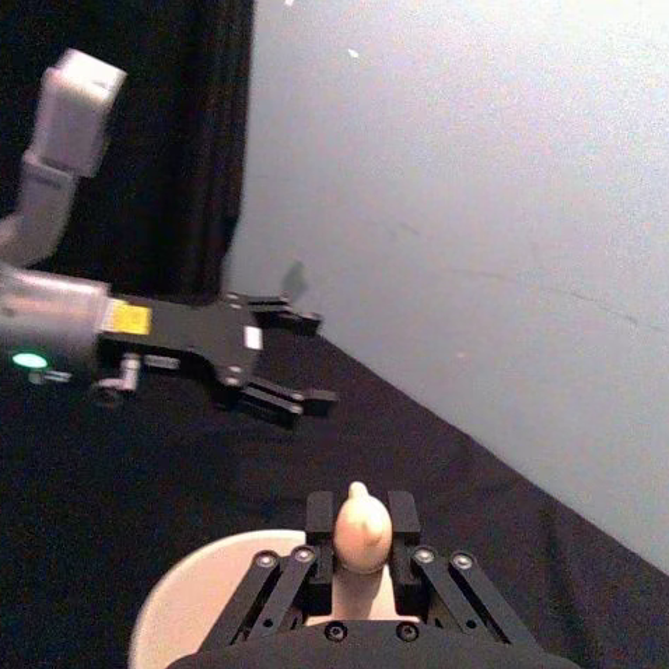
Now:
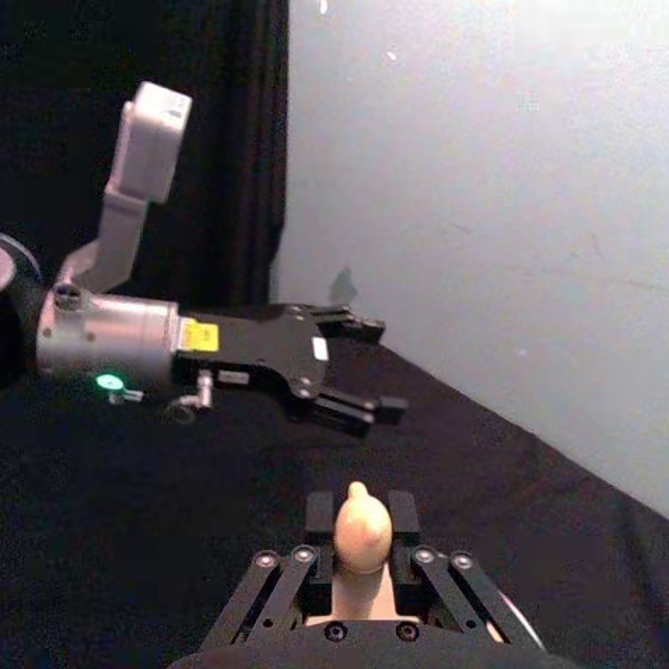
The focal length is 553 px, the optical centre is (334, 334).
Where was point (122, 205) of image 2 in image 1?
[45, 176]
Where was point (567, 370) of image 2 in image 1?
[503, 373]
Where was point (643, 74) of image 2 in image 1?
[584, 90]
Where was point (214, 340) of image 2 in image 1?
[144, 324]
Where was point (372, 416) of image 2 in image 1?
[300, 407]
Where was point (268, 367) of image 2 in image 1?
[197, 354]
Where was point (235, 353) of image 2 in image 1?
[165, 338]
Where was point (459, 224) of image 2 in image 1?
[409, 226]
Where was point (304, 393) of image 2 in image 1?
[231, 382]
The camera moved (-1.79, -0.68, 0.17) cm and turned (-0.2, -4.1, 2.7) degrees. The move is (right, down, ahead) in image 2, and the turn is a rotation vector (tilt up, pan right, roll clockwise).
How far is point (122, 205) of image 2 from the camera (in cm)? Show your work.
In image 1: (45, 176)
Lens distortion: small
Without the rotation = (45, 176) rotated by (0.2, 4.1, -2.7) degrees = (87, 192)
Shift in x = 87 - 122 = -35 px
Pixels from centre = 87 - 334 = -247 px
Depth = (focal length * move right - pixels from centre * move ahead) / shift = (553 * (-1.79) - (-247) * 0.17) / (-35) = (-989.87 - (-41.99)) / (-35) = -947.88 / (-35) = 27.1 cm
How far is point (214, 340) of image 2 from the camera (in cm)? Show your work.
In image 1: (144, 324)
Lens distortion: small
Without the rotation = (144, 324) rotated by (0.2, 4.1, -2.7) degrees = (187, 330)
Shift in x = 187 - 214 = -27 px
Pixels from centre = 187 - 334 = -147 px
Depth = (focal length * move right - pixels from centre * move ahead) / shift = (553 * (-1.79) - (-147) * 0.17) / (-27) = (-989.87 - (-24.99)) / (-27) = -964.88 / (-27) = 35.7 cm
